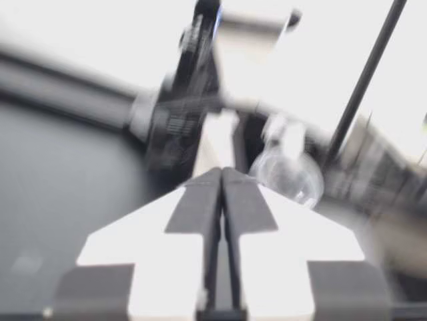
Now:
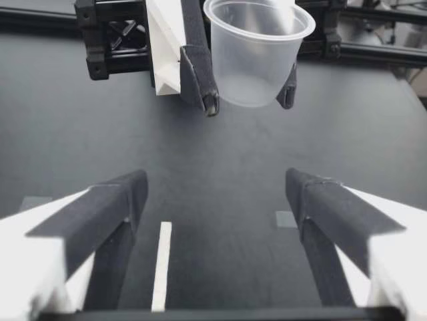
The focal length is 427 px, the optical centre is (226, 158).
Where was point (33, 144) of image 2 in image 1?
[35, 211]
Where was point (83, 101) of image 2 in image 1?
[84, 185]
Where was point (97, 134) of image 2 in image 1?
[92, 213]
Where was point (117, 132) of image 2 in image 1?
[110, 215]
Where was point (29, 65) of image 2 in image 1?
[40, 147]
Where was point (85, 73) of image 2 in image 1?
[89, 163]
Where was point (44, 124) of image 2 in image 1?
[47, 196]
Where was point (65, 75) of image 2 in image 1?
[71, 161]
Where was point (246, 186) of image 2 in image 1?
[217, 279]
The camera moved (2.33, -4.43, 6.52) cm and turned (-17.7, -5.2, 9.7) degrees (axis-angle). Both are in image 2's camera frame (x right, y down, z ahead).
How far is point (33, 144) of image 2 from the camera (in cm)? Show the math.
Match in image 1: (35, 211)
Lens distortion: small
With the camera's turn undone = (35, 211) rotated by (17.7, 5.2, -9.7) degrees = (80, 106)
Parallax in x = 80 − 33 = 47 px
Pixels from centre = 80 − 226 = -146 px
Depth = (focal length × move right − pixels from centre × move ahead) ÷ parallax = (427 × 2.33 − (-146) × 6.52) ÷ 47 = (994.91 − (-951.92)) ÷ 47 = 1946.83 ÷ 47 = 41.4 cm
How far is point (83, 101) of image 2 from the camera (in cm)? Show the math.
Match in image 1: (84, 185)
Lens distortion: small
With the camera's turn undone = (84, 185) rotated by (17.7, 5.2, -9.7) degrees = (119, 73)
Parallax in x = 119 − 83 = 36 px
Pixels from centre = 119 − 226 = -107 px
Depth = (focal length × move right − pixels from centre × move ahead) ÷ parallax = (427 × 2.33 − (-107) × 6.52) ÷ 36 = (994.91 − (-697.64)) ÷ 36 = 1692.55 ÷ 36 = 47.0 cm
